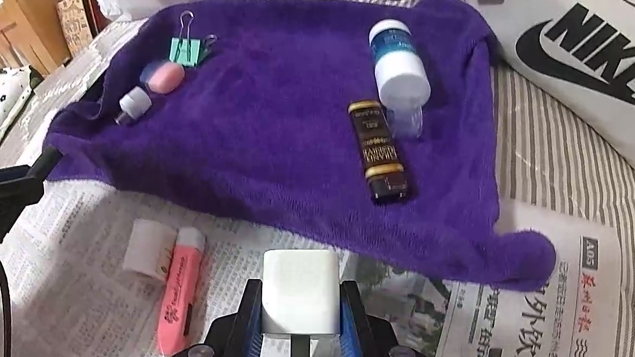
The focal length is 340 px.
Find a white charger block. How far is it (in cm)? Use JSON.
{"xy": [299, 280], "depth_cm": 10.8}
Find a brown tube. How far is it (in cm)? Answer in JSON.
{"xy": [383, 170], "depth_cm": 19.1}
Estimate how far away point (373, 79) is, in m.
0.25
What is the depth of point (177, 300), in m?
0.17
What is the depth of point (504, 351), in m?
0.14
